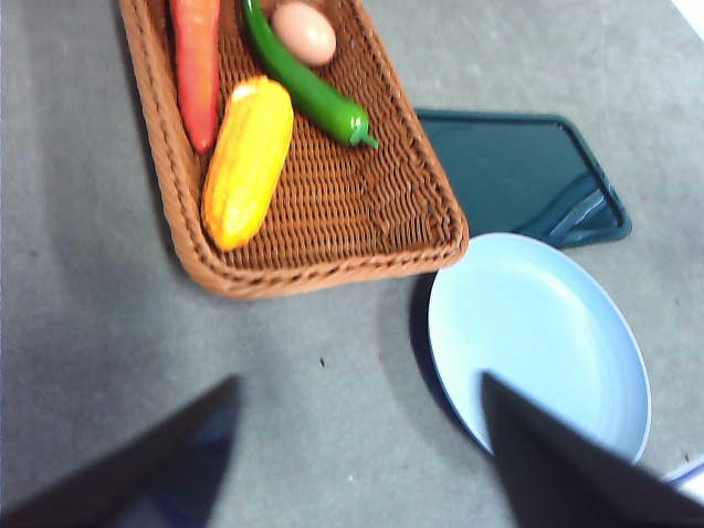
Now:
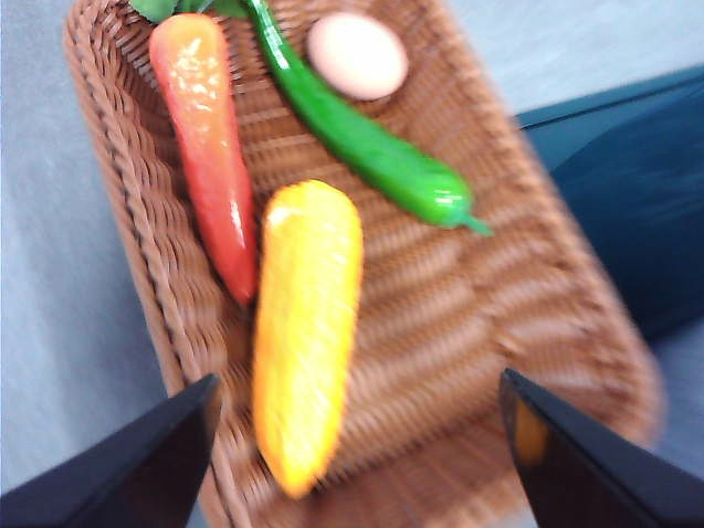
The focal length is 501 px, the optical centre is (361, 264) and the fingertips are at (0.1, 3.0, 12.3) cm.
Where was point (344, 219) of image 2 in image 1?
[285, 103]
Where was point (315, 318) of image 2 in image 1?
[258, 145]
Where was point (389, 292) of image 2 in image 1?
[306, 178]
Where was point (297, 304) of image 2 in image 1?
[247, 135]
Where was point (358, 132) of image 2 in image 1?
[300, 73]
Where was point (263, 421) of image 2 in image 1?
[213, 196]
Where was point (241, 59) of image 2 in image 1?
[224, 20]
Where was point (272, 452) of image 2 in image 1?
[216, 215]
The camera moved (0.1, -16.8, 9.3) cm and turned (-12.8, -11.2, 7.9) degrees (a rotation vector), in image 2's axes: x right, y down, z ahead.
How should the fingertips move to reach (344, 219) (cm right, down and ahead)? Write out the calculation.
In image 1: (285, 103)
Lens distortion: small
Corrected for the turn = (285, 103) rotated by (12.8, 11.2, -7.9) degrees = (350, -22)
Disparity in y = -22 - 219 = -241 px
Pixels from centre = -22 - 264 = -286 px
Depth = (focal length * move down - pixels from centre * move ahead) / disparity = (501 * (-16.8) - (-286) * 9.3) / (-241) = (-8416.8 - (-2659.8)) / (-241) = -5757 / (-241) = 23.9 cm
Right of the camera = (x - centre x) * depth / focal length = (344 - 361) * 23.9 / 501 = -0.8 cm
Down from the camera = (y - centre y) * depth / focal length = (219 - 264) * 23.9 / 501 = -2.1 cm
Offset = (right, down, depth) - fingertips = (-0.8, -2.1, 23.9) - (0.1, 3.0, 12.3) = (-0.9, -5.1, 11.6) cm
Is that point where the fingertips would close? no
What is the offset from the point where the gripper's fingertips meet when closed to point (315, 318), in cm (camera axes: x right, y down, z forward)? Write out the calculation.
In image 1: (258, 145)
Lens distortion: small
Corrected for the turn = (258, 145) rotated by (12.8, 11.2, -7.9) degrees = (329, 33)
Disparity in y = 33 - 318 = -285 px
Pixels from centre = 33 - 264 = -231 px
Depth = (focal length * move down - pixels from centre * move ahead) / disparity = (501 * (-16.8) - (-231) * 9.3) / (-285) = (-8416.8 - (-2148.3)) / (-285) = -6268.5 / (-285) = 22.0 cm
Right of the camera = (x - centre x) * depth / focal length = (315 - 361) * 22.0 / 501 = -2.0 cm
Down from the camera = (y - centre y) * depth / focal length = (318 - 264) * 22.0 / 501 = 2.4 cm
Offset = (right, down, depth) - fingertips = (-2.0, 2.4, 22.0) - (0.1, 3.0, 12.3) = (-2.1, -0.6, 9.7) cm
Is that point where the fingertips would close? no
